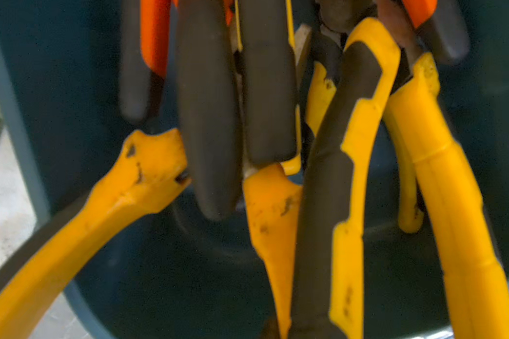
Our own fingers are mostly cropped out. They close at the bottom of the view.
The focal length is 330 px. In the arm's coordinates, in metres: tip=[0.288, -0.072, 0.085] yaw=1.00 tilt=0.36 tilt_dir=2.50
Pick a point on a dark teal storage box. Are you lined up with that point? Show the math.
Dark teal storage box: at (170, 299)
Spot straight below the gripper: (298, 234)
Error right in the picture ~ -0.053 m
Error up in the picture ~ -0.012 m
Picture right, in the arm's axes = (cos(yaw), sin(yaw)) = (cos(1.00), sin(1.00)) = (0.540, 0.841)
Picture up, in the arm's axes = (-sin(yaw), cos(yaw)) = (-0.841, 0.540)
Move = error right * picture right + error up * picture up = -0.053 * (0.540, 0.841) + (-0.012) * (-0.841, 0.540) = (-0.019, -0.051) m
New position = tip + move = (0.288, -0.072) + (-0.019, -0.051) = (0.269, -0.123) m
Length of the move = sqrt((-0.019)**2 + (-0.051)**2) = 0.054 m
Lined up (within 0.02 m)? 0.054 >= 0.02, so no
